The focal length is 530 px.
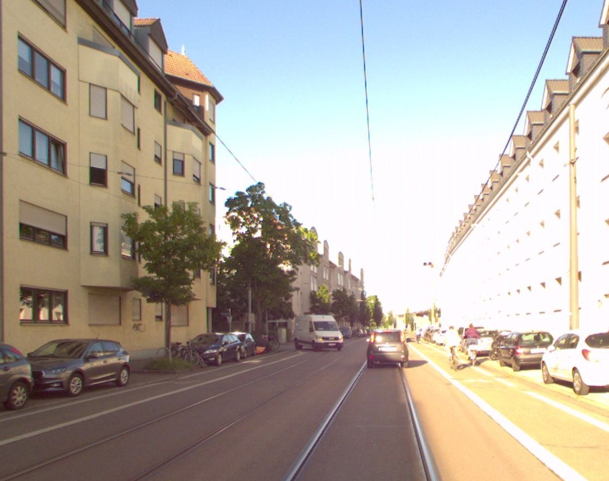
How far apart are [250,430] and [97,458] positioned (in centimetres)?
218

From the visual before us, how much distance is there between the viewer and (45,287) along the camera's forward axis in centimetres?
1964

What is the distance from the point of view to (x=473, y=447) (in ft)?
20.3

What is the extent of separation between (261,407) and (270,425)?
1.99 m

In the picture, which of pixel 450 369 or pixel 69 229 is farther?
pixel 69 229

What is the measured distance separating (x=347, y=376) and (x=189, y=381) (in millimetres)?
4988

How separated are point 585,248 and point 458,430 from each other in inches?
619

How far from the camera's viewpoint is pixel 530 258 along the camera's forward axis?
28.2 meters

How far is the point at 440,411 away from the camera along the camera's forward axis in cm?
901

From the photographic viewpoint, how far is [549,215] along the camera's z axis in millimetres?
24864

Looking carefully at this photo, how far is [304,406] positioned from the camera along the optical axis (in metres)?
10.0

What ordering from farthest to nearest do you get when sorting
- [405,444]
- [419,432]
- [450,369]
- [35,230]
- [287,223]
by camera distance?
1. [287,223]
2. [35,230]
3. [450,369]
4. [419,432]
5. [405,444]

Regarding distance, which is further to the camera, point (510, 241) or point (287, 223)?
point (287, 223)

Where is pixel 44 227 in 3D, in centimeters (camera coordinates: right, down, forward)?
(-884, -30, 2018)

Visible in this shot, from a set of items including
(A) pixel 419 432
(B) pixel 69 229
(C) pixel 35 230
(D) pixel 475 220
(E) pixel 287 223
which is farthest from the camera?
(D) pixel 475 220

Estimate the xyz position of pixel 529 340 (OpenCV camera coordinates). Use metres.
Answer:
(7.76, 3.32, 16.96)

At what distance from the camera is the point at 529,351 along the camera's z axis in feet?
54.3

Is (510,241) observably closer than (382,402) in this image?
No

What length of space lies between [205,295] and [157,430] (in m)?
27.4

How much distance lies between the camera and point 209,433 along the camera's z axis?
7850 millimetres

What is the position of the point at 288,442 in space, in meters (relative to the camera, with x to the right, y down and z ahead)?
(-0.19, 2.66, 6.84)

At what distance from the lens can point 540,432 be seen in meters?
7.06

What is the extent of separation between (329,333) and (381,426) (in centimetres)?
2867
